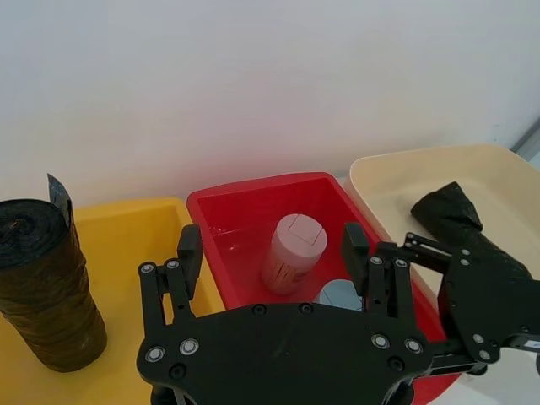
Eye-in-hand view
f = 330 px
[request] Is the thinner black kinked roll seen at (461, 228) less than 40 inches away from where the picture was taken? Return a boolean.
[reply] true
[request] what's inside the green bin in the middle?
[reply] The middle bin is red, not green.
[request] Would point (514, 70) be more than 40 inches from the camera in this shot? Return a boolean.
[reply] false
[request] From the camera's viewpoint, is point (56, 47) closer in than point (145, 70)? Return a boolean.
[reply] true
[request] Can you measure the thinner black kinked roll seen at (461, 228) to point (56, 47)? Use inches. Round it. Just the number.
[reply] 20
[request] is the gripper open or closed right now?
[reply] The gripper is open, with a wide gap between its fingers.
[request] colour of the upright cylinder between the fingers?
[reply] Pale pink.
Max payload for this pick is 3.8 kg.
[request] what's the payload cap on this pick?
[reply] The payload cap is 3.8 kg.
